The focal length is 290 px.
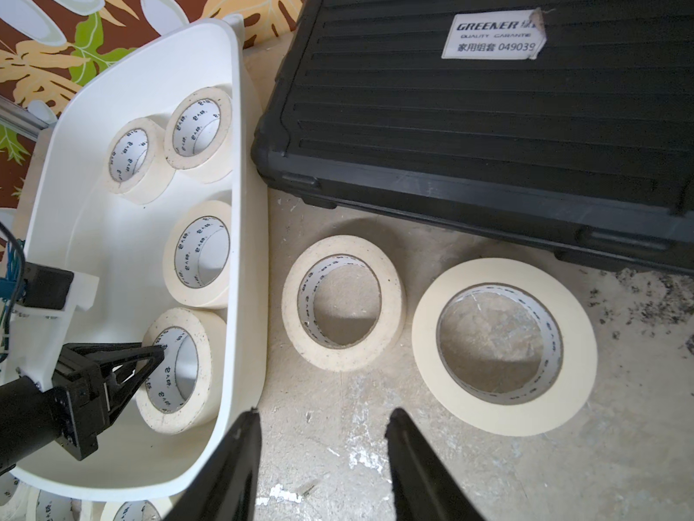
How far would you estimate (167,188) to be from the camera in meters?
0.41

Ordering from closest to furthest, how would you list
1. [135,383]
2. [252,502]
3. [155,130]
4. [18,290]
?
[252,502]
[18,290]
[135,383]
[155,130]

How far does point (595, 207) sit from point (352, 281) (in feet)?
0.62

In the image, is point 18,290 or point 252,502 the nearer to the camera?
point 252,502

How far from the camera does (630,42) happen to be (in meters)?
0.21

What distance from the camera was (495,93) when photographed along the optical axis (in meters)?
0.22

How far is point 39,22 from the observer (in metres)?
0.41

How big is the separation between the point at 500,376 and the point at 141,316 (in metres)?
0.42

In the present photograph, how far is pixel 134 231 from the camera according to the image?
1.347 ft

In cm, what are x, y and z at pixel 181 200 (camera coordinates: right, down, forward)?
(-23.7, -7.9, 39.6)

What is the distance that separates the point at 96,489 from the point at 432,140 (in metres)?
0.38

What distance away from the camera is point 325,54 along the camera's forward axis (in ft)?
0.92

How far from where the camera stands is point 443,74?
0.786ft

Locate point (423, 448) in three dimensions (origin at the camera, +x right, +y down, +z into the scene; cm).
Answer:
(1.9, 4.5, 7.8)

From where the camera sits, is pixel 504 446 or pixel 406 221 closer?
pixel 504 446

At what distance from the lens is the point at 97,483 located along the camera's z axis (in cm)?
23.6

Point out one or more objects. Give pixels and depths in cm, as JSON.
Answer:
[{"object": "black case", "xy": [492, 135], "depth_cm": 21.8}, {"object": "storage box", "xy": [251, 252], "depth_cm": 26.3}]

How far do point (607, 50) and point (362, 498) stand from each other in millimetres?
361
